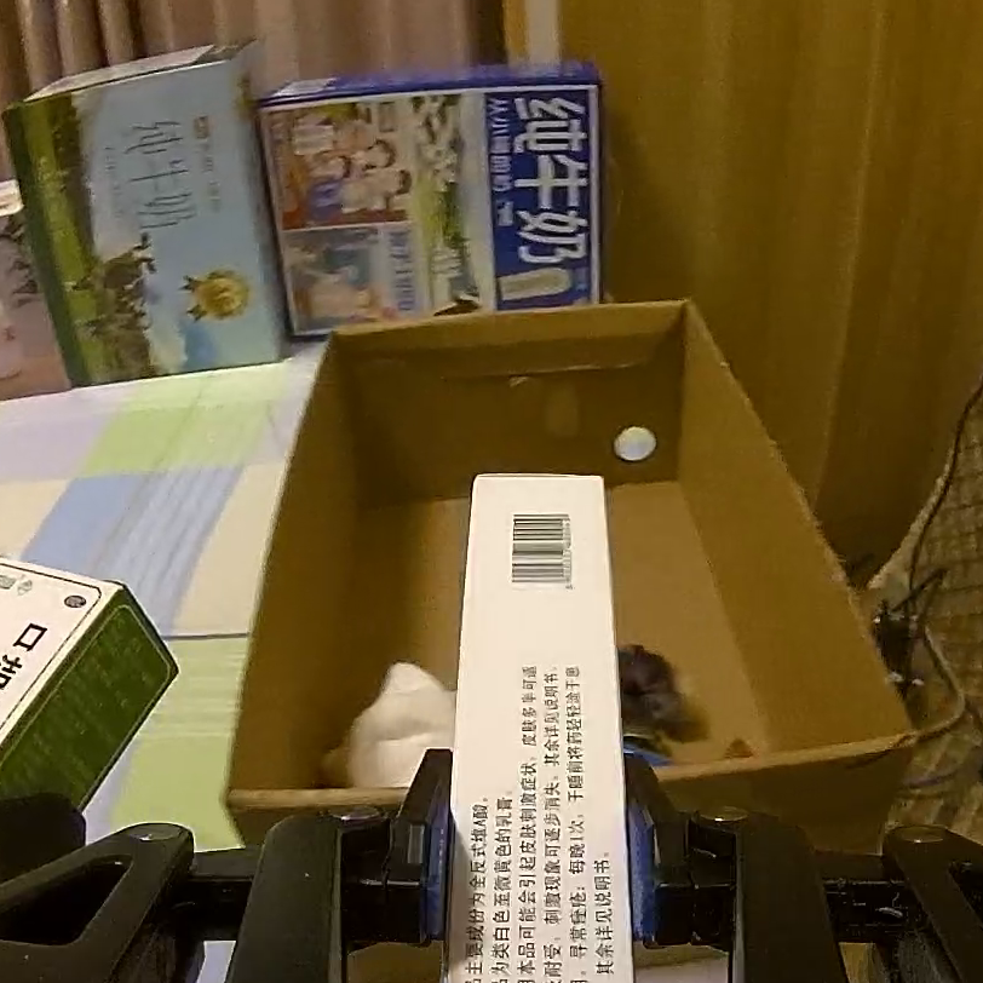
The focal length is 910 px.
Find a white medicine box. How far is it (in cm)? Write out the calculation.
Pixel: (542, 713)
Edges: (452, 749), (622, 749)
Apparent span = 622 - 452 = 170 px
Real span ≈ 2.4 cm
Distance from the camera = focal length · real span / apparent span = 910 · 2.4 / 170 = 12.8 cm
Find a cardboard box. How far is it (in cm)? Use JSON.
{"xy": [779, 495], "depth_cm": 38.2}
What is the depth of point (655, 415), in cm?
56.4
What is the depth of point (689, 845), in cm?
10.1
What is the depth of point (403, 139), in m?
0.67
